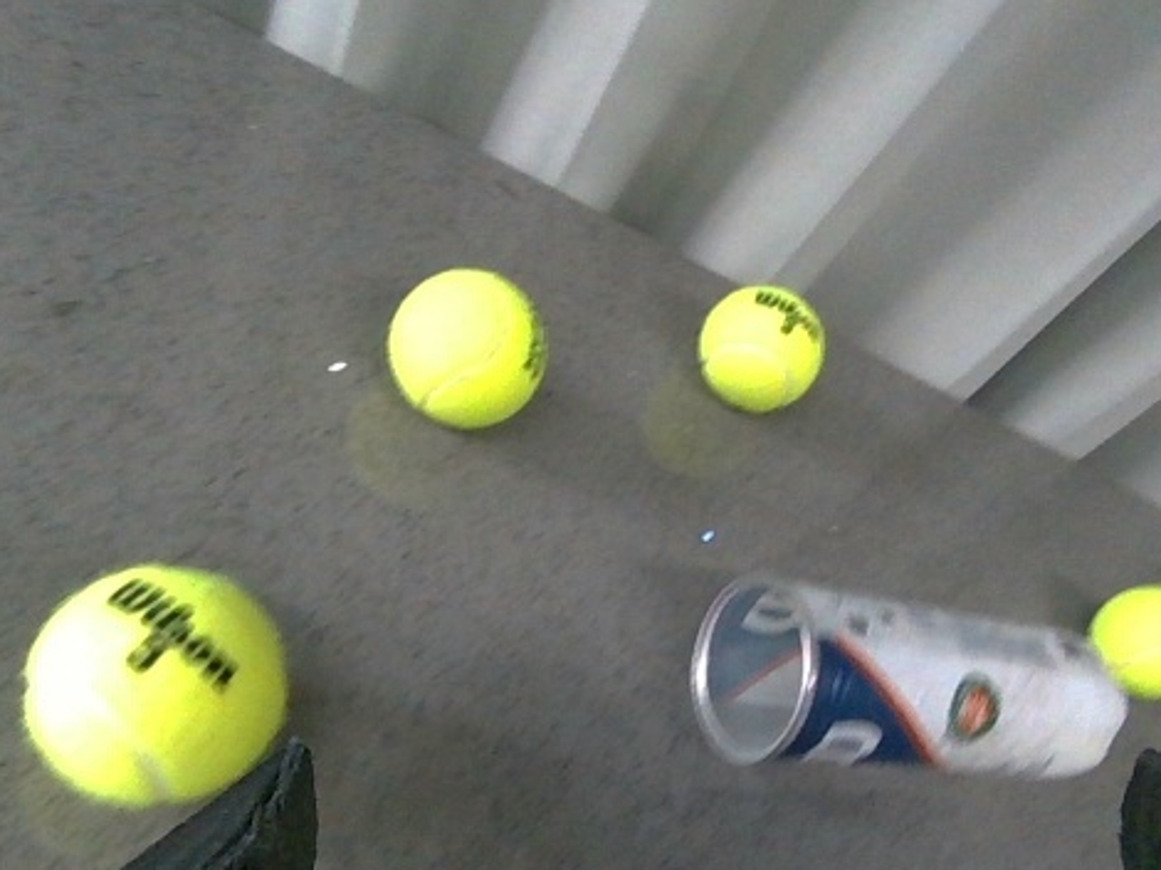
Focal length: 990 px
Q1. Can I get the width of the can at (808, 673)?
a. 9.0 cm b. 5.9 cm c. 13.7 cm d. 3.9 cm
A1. b

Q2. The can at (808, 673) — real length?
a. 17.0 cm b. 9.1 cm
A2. a

